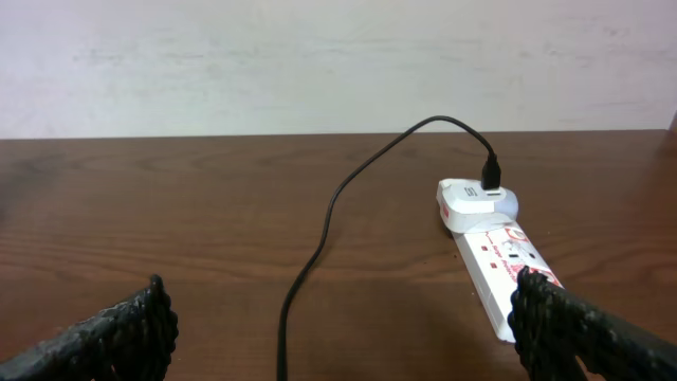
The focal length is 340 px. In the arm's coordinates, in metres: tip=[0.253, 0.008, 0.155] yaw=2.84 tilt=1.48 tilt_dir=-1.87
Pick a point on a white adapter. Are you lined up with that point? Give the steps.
White adapter: pixel (478, 211)
Going straight down, the gripper lands: below the picture
Gap right in the picture ≈ 0.130 m
Gap up in the picture ≈ 0.205 m
Picture right, in the arm's axes = (cos(yaw), sin(yaw)) = (cos(2.84), sin(2.84)) = (-0.955, 0.297)
Picture up, in the arm's axes = (-sin(yaw), cos(yaw)) = (-0.297, -0.955)
Move = gap right × picture right + gap up × picture up = 0.130 × (-0.955, 0.297) + 0.205 × (-0.297, -0.955) = (-0.185, -0.157) m
Goal = tip + move = (0.253, 0.008) + (-0.185, -0.157) = (0.068, -0.149) m
Length of the move = √((-0.185)² + (-0.157)²) = 0.243 m
Lined up (within 0.02 m)? 0.243 ≥ 0.02, so no
